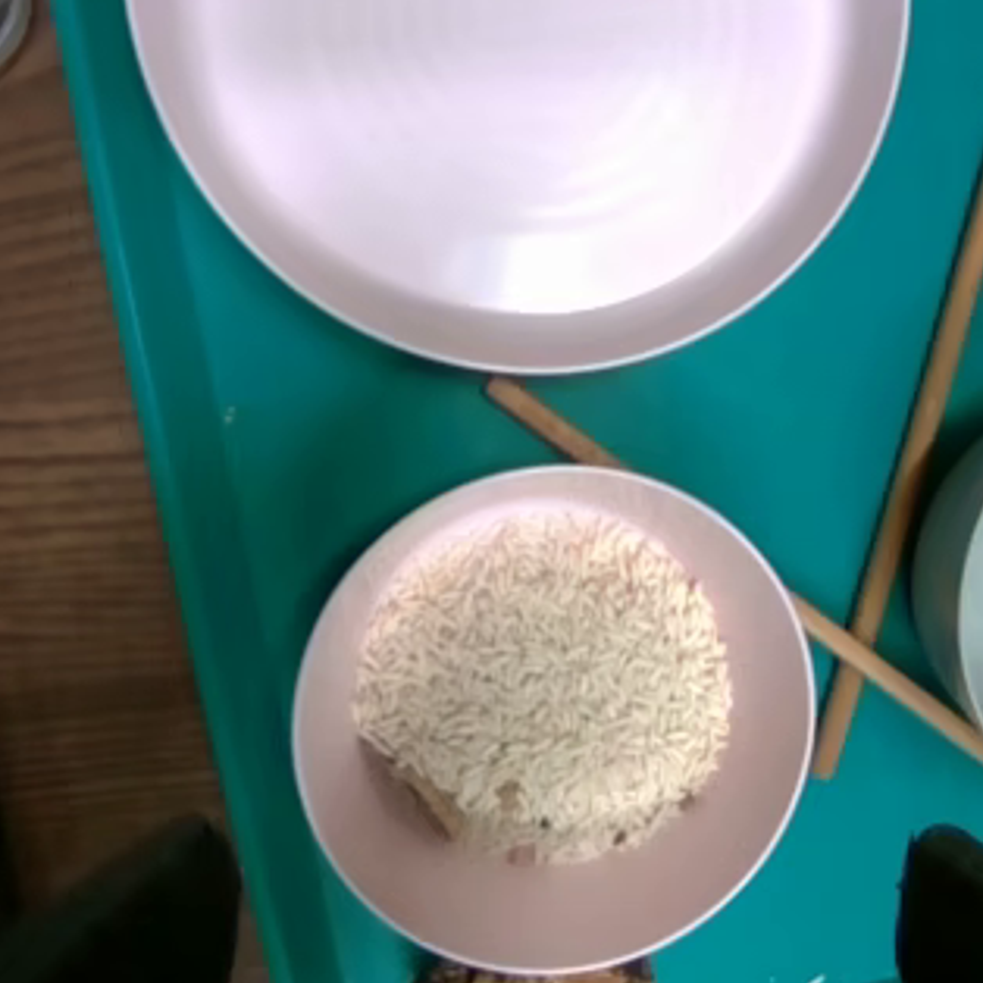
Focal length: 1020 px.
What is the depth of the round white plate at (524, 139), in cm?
24.5
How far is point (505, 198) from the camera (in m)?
0.257
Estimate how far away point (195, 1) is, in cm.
23.3
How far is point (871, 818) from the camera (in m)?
0.297
